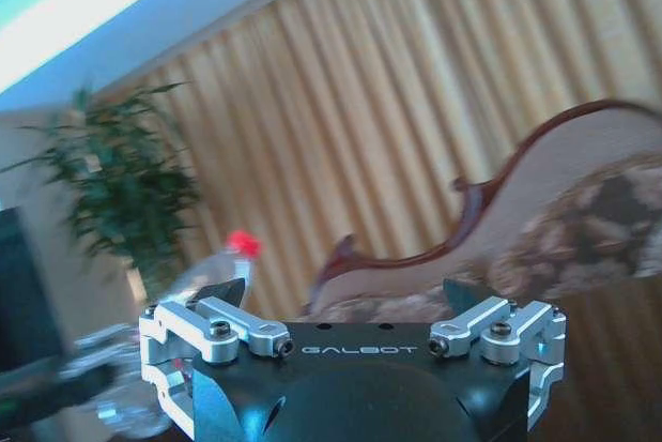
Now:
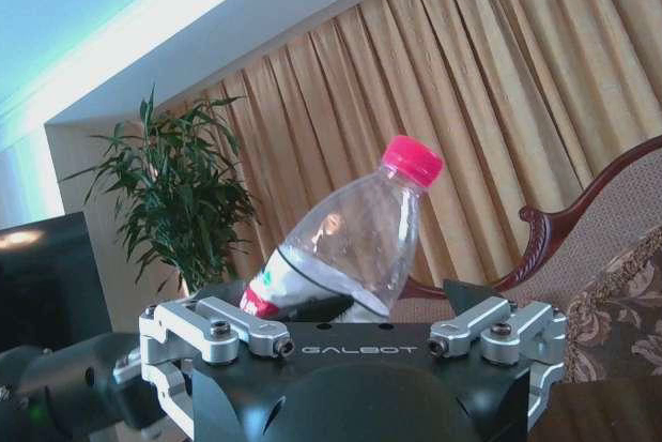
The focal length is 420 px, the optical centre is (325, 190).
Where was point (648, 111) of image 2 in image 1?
[559, 88]
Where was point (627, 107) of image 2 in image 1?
[542, 85]
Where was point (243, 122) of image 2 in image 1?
[185, 108]
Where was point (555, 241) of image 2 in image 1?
[484, 208]
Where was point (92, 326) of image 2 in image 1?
[38, 324]
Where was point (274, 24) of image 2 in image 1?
[211, 8]
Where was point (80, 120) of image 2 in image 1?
[8, 111]
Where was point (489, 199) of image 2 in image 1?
[426, 174]
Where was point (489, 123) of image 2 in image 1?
[423, 103]
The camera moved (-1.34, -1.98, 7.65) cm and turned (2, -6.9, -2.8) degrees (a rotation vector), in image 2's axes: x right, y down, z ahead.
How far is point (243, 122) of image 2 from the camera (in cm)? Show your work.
In image 1: (185, 108)
Lens distortion: small
With the camera's turn undone = (185, 108) rotated by (-2, 6.9, 2.8) degrees = (244, 120)
Parallax in y = 120 − 122 = -2 px, too small to triangulate
Estimated depth ≈ 284.9 cm
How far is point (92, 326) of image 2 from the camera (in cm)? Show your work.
In image 1: (38, 324)
Lens distortion: small
With the camera's turn undone = (38, 324) rotated by (-2, 6.9, 2.8) degrees = (98, 318)
Parallax in y = 318 − 326 = -8 px, too small to triangulate
Estimated depth ≈ 218.8 cm
